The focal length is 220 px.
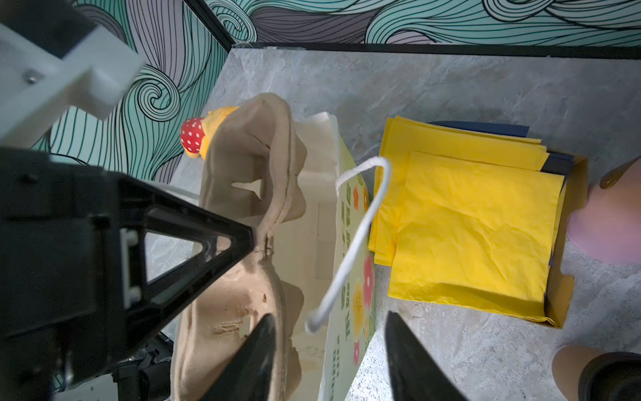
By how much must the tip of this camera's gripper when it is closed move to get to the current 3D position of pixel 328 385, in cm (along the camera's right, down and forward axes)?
(0.0, 6.4, 5.2)

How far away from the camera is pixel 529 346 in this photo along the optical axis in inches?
11.90

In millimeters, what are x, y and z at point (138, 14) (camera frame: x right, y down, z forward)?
(-441, -393, 518)

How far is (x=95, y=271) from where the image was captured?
2.78 inches

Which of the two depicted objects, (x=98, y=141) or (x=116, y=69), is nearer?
(x=116, y=69)

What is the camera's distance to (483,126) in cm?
32.7

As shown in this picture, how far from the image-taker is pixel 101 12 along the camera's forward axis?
1.535ft

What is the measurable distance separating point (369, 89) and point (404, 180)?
0.817 feet

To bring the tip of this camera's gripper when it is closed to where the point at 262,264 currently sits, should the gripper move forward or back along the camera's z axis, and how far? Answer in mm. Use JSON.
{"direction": "forward", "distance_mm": 41}

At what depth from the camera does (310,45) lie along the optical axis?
589 mm

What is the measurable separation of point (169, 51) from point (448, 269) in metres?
0.788

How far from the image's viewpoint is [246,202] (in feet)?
0.661

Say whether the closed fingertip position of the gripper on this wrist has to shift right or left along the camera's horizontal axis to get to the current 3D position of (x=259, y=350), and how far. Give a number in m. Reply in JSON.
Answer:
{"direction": "left", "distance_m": 0.023}

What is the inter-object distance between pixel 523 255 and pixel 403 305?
0.177 m

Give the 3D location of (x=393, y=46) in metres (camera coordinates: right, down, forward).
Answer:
(0.144, -0.319, 0.511)

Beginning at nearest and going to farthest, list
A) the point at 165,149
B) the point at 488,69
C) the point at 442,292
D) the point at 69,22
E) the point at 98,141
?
the point at 69,22 < the point at 442,292 < the point at 488,69 < the point at 98,141 < the point at 165,149

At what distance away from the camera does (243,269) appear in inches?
5.77

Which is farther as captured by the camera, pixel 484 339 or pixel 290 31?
pixel 290 31

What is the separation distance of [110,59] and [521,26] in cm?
58.2

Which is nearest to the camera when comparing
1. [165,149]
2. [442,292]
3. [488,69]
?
[442,292]

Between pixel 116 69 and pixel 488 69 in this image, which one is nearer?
pixel 116 69

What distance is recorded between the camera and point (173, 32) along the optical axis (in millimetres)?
587

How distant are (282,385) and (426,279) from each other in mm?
244

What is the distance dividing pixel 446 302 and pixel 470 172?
0.170 meters

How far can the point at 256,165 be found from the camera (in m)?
0.212

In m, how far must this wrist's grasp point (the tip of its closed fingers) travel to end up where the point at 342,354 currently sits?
0.101

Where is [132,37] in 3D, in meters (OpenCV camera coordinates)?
(-0.455, -0.345, 0.518)
